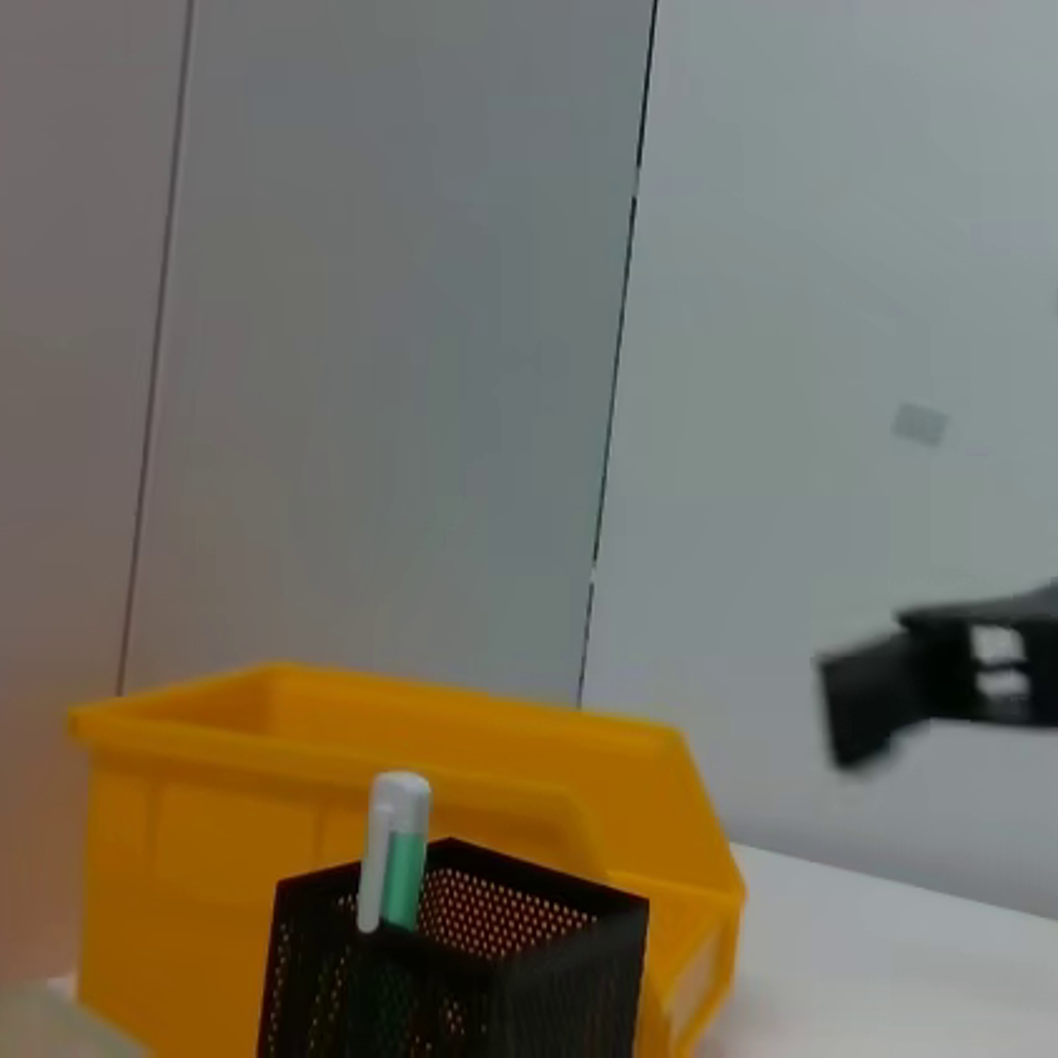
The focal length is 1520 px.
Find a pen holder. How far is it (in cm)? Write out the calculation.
Location: (517, 958)
Edges: (269, 948), (643, 948)
Size in pixels = 643 − 269 = 374 px
Real size ≈ 9.7 cm
Distance = focal length × real size / size in pixels = 1520 × 9.7 / 374 = 39.4 cm
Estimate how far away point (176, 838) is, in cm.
52.1
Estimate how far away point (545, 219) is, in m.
0.89
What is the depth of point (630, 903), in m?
0.42
